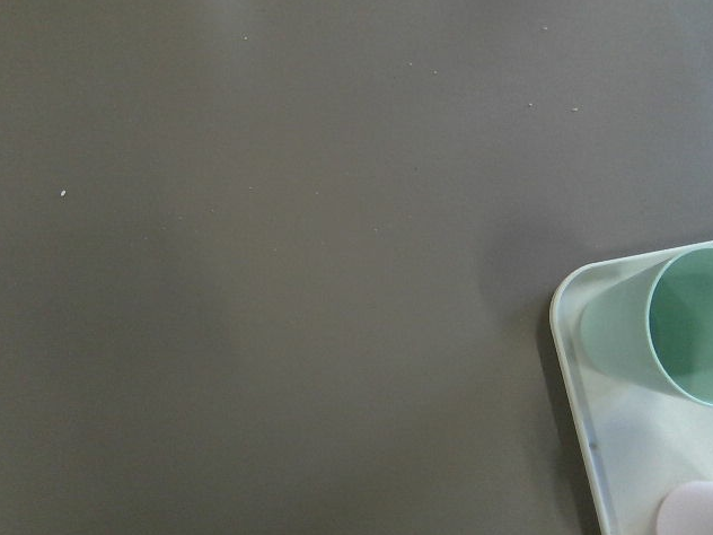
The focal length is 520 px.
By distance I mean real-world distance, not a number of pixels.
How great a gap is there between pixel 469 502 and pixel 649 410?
0.125 m

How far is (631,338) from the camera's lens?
0.260 m

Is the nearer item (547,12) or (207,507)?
(207,507)

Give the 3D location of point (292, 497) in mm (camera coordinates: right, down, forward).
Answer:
(-36, 130, 296)

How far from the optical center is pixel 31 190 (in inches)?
12.31

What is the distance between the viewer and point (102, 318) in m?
0.304

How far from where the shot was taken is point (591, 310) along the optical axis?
311 mm

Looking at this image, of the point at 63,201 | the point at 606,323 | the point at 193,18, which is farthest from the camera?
the point at 193,18

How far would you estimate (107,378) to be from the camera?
0.979 feet

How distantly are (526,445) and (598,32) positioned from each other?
284mm

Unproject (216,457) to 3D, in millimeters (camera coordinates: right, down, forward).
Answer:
(-79, 107, 296)

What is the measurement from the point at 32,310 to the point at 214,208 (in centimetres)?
11.9

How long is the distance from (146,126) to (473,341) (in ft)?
0.791

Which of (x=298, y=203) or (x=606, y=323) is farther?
(x=298, y=203)

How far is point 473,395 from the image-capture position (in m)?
0.315

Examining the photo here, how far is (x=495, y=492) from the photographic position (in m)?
0.306

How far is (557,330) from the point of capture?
0.318m

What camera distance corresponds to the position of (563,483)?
0.311 m

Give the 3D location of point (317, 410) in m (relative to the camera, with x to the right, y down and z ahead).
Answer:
(-0.023, 0.083, 0.306)

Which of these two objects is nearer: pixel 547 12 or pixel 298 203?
pixel 298 203

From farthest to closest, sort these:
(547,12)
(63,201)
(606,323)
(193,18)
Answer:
1. (547,12)
2. (193,18)
3. (63,201)
4. (606,323)

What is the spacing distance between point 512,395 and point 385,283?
0.336 feet

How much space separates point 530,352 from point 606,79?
19.6 cm
